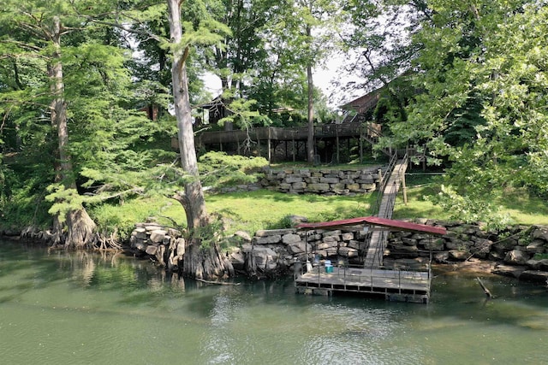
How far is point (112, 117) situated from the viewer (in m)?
25.6

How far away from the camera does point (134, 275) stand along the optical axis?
707 inches

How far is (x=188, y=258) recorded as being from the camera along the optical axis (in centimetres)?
1727

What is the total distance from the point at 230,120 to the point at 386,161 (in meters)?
13.6

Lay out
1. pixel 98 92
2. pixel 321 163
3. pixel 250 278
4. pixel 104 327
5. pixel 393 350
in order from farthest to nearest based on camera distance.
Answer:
1. pixel 321 163
2. pixel 98 92
3. pixel 250 278
4. pixel 104 327
5. pixel 393 350

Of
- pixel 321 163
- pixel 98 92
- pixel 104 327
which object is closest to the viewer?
pixel 104 327

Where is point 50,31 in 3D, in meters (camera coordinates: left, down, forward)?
(11.98, -8.14, 23.11)

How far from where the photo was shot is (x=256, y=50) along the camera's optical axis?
3450 centimetres

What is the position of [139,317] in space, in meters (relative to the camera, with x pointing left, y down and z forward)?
(4.13, 4.14, 13.16)

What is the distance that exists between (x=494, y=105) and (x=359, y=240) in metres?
7.68

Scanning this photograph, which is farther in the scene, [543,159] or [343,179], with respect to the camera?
[343,179]

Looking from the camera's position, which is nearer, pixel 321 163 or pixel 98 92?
pixel 98 92

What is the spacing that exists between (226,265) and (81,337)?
6.40 metres

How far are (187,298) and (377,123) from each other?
78.0ft

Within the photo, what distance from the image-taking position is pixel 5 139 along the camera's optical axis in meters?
37.0

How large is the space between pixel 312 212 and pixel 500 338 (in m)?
11.1

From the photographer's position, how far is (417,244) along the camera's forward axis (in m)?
19.2

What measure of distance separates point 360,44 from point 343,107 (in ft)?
17.8

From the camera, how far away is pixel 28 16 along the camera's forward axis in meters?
21.6

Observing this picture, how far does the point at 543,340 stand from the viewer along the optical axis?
35.6 feet

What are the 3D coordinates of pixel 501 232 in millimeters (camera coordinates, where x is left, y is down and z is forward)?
(-9612, 2136, 18188)

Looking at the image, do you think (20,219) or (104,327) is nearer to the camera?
(104,327)

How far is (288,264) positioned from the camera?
17.7 m
